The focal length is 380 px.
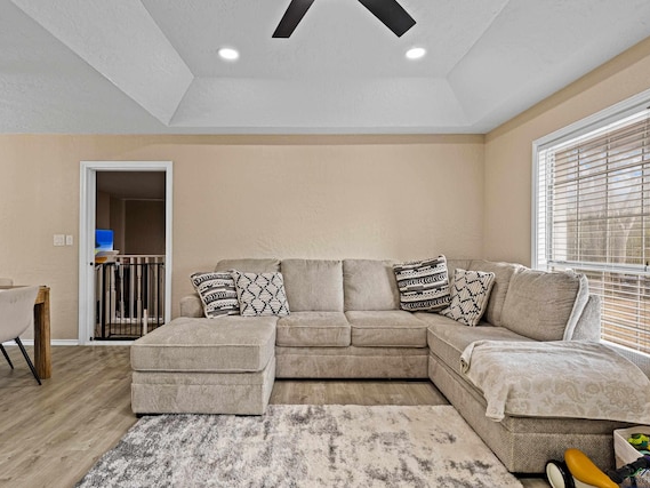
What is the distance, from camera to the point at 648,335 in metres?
2.36

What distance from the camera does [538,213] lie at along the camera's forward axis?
11.1 feet

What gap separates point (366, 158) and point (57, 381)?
355 cm

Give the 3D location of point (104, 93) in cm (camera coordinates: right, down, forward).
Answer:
(-171, -117, 290)

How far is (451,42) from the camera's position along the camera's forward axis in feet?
9.79

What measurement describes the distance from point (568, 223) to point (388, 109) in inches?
73.6

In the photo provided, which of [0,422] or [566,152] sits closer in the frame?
[0,422]

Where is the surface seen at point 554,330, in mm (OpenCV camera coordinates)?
(1459, 554, 2520)

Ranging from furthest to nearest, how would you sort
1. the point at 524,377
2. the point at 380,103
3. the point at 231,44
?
the point at 380,103
the point at 231,44
the point at 524,377

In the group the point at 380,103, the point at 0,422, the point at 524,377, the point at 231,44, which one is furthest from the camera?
the point at 380,103

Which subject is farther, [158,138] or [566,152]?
[158,138]

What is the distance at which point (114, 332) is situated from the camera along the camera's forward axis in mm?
4926

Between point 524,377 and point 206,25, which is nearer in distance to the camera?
point 524,377

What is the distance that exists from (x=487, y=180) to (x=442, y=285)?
1.41 meters

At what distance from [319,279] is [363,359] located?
0.92 m

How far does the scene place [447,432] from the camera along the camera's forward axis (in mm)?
2303

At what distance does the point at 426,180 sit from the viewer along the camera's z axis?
4280mm

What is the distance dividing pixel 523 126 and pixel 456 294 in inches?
65.1

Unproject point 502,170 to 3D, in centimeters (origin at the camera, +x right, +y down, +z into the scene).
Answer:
(178, -74, 396)

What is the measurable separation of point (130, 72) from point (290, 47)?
121 centimetres

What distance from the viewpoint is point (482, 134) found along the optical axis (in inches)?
169

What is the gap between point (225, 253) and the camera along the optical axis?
4167mm

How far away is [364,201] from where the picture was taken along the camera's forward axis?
425 centimetres
